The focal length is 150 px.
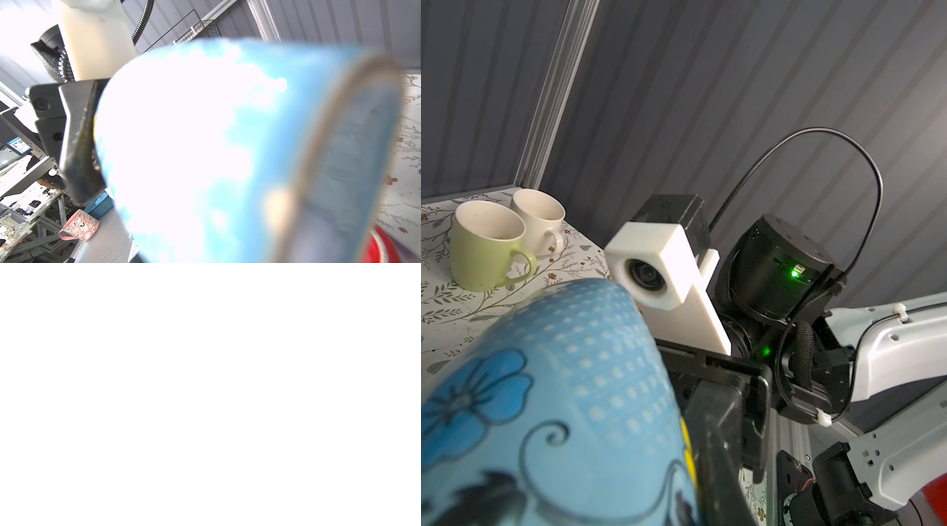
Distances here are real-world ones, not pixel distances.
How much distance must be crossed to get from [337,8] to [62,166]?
63.4 centimetres

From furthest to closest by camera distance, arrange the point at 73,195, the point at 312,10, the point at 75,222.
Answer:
the point at 75,222
the point at 312,10
the point at 73,195

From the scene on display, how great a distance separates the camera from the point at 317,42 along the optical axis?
1.689ft

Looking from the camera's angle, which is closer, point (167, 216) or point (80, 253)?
point (167, 216)

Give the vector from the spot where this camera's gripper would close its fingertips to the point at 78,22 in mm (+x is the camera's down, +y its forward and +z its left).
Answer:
(-117, 5, 82)

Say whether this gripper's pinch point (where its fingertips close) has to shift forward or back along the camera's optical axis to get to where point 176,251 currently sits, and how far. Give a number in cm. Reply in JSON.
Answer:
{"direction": "back", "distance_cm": 6.1}

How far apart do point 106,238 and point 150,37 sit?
2.585 feet

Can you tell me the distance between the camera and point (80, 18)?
98 mm

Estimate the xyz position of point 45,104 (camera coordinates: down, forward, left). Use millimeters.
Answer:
(-15, 101, 108)

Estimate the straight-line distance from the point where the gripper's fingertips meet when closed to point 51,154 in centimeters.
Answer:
11.4

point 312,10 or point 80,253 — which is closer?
point 312,10

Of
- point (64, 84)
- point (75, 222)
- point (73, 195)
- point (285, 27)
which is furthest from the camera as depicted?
point (75, 222)

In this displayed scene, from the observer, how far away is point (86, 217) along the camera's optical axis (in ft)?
2.287

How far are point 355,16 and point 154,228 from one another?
608 mm

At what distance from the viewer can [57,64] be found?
0.155 metres

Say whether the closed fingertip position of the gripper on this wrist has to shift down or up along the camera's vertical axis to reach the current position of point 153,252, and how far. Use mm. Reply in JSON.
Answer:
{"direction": "up", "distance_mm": 21}

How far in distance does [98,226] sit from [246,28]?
1.118m

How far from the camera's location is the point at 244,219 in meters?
0.027

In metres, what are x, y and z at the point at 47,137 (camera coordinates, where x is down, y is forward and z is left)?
(0.006, 0.104, 0.110)

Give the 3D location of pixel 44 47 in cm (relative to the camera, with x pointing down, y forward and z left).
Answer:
(-7.5, 14.7, 15.8)

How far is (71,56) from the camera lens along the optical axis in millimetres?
109

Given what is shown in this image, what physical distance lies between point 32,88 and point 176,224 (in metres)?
0.131

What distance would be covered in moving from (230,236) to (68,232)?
3.165 ft

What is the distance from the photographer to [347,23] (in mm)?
406

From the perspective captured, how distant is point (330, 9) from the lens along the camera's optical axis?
420mm

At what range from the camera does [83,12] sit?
96mm

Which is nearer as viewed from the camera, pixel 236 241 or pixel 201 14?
pixel 236 241
